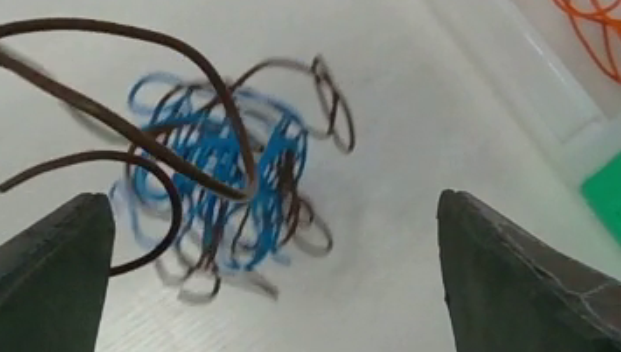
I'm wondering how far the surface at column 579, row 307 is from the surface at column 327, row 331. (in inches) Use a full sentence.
The segment joining the surface at column 327, row 331 and the surface at column 579, row 307 has a length of 9.8 in.
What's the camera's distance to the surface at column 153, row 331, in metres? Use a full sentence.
From the lens, the surface at column 153, row 331 is about 0.343 m away.
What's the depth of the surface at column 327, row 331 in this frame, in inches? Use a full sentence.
The surface at column 327, row 331 sits 13.0 in from the camera.
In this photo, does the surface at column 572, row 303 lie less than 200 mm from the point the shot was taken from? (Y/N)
Y.
